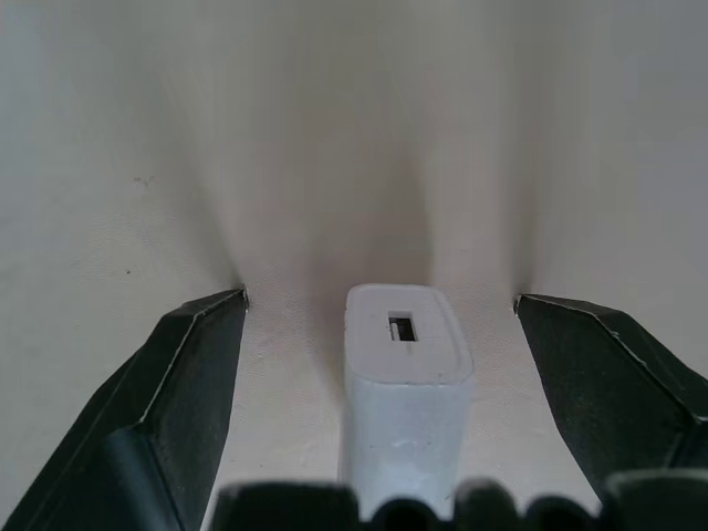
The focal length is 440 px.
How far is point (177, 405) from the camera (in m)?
0.06
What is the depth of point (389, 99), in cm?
8.8
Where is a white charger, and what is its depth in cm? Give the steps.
Location: (409, 367)
Edge pixels: (346, 400), (468, 405)
Size in pixels = √((468 - 346)² + (405 - 400)²) = 122 px
Physical size ≈ 2.2 cm
Distance from the camera = focal length × physical size / size in pixels = 440 × 2.2 / 122 = 7.9 cm
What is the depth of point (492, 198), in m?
0.10
